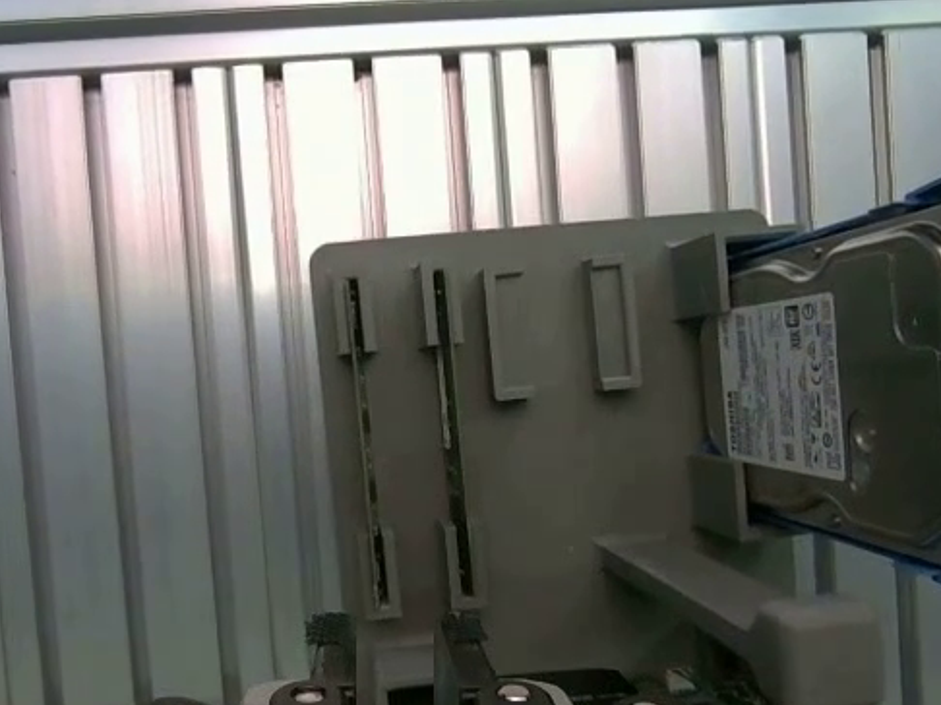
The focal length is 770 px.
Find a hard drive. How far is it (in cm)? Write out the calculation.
Position in the image: (847, 353)
Endpoints: (840, 228), (849, 540)
Size in pixels = √((849 − 840)² + (540 − 228)²) = 312 px
Actual size ≈ 10.3 cm
Distance from the camera = focal length × actual size / size in pixels = 770 × 10.3 / 312 = 25.4 cm
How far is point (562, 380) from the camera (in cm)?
33.6
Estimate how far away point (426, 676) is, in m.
0.30
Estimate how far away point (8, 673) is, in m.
0.34
